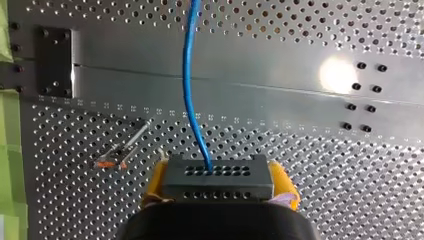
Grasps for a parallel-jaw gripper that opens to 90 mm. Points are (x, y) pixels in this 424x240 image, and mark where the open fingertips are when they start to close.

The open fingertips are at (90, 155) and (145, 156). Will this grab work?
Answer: Yes

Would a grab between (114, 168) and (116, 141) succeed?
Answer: Yes

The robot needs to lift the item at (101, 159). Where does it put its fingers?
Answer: [[106, 137], [126, 170]]

